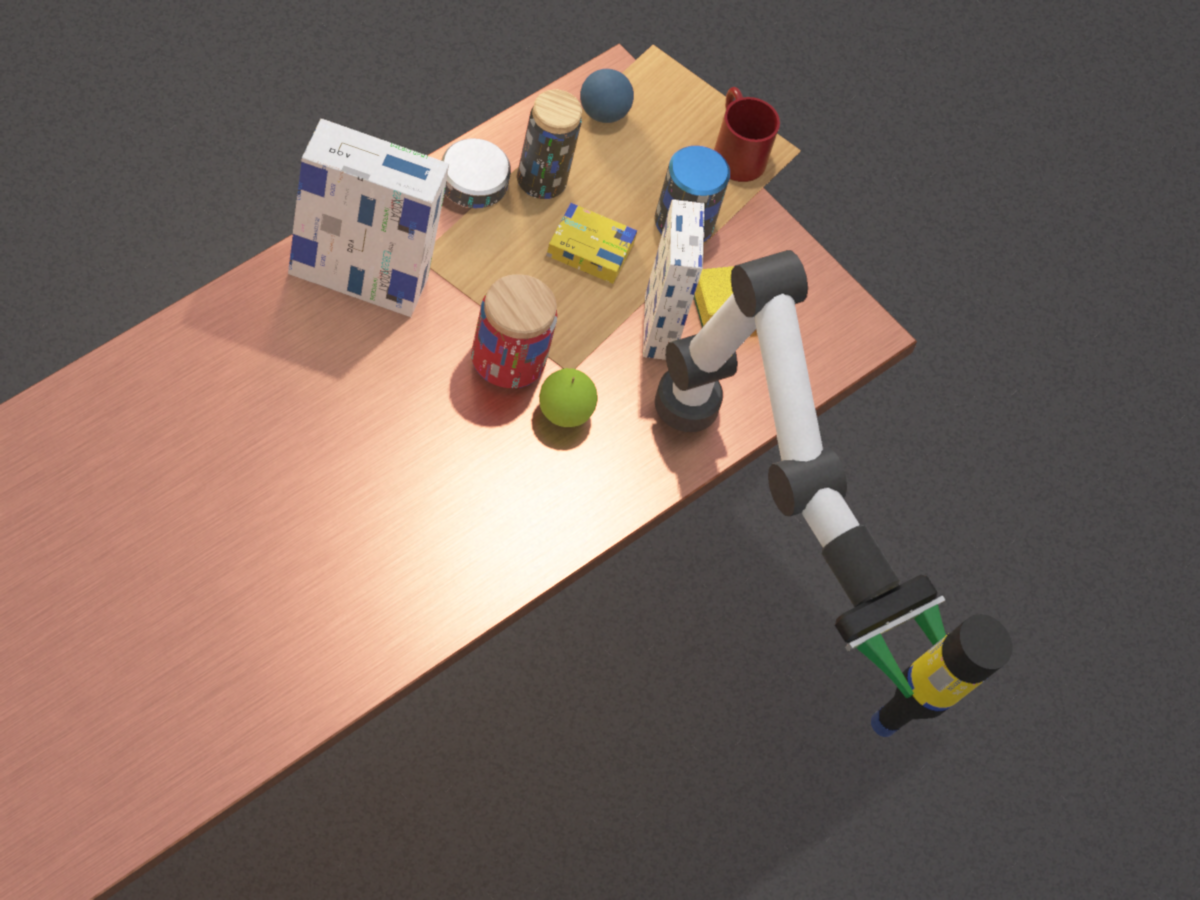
Give me the range from the camera to the point at (482, 367). In feet, please. 12.1 ft
What's the range from the camera to the mug at (746, 135)? In feet, please. 12.9 ft
the camera and the jar at (549, 144) more than 25 ft apart? True or false? false
